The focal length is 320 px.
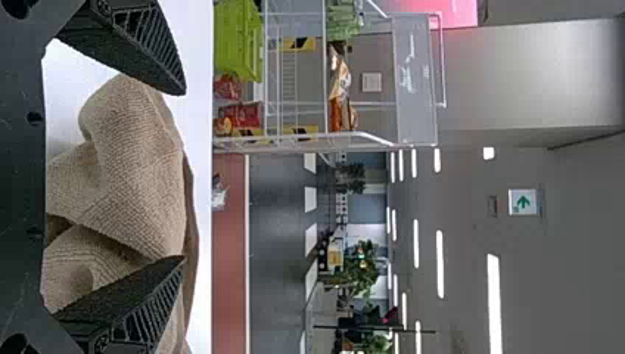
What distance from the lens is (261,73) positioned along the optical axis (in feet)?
5.42

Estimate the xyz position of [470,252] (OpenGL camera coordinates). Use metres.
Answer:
(2.303, -1.127, -4.621)

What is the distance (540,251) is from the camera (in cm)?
288.2

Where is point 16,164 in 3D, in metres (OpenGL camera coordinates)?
(-0.076, 0.003, -0.081)

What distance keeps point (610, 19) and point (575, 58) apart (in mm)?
301

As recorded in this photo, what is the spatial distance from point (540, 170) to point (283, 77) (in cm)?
242.8

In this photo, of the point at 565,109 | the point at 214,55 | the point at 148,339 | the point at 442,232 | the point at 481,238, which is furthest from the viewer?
the point at 442,232

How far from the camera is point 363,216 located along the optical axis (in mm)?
9543

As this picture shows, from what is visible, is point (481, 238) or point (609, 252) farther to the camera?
point (481, 238)

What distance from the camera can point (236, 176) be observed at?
9.470ft

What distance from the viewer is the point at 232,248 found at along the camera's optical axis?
275.8 cm

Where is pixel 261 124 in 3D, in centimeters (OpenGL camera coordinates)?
(-24.8, 24.8, -155.5)

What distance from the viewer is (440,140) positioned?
7.764 feet

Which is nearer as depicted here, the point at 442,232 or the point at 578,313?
the point at 578,313

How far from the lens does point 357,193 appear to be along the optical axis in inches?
380.15

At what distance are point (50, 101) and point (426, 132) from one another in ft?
5.16

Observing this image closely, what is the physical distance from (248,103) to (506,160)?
10.248 feet

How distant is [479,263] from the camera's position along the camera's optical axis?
4297 mm

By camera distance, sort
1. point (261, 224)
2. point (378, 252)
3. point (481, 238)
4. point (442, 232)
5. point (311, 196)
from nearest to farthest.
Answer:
1. point (261, 224)
2. point (481, 238)
3. point (442, 232)
4. point (311, 196)
5. point (378, 252)

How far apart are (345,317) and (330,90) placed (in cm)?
797.2

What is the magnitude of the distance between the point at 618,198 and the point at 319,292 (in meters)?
6.64

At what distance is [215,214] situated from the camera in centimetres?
246.7
